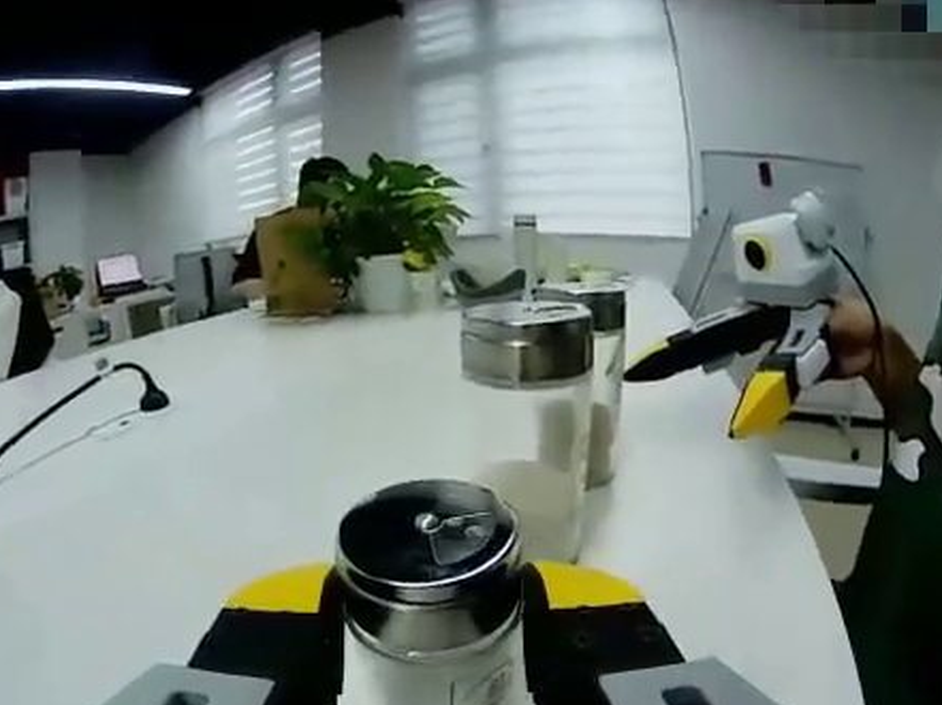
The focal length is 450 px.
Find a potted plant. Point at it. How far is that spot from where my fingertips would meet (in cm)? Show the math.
Where the fingertips would meet: at (429, 541), depth ~ 12.4 cm
Potted plant: at (391, 214), depth ~ 92.1 cm
Forward = object depth - fingertip depth = 92.1 - 12.4 = 79.7 cm
Right of the fingertips ~ -9.7 cm
Down from the fingertips ~ -38.0 cm
Total distance = sqrt(forward**2 + right**2 + down**2) = sqrt(79.7**2 + (-9.7)**2 + (-38.0)**2) = 88.8 cm
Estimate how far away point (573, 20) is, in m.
1.87
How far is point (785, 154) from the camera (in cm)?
147.2
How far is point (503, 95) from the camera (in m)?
2.20
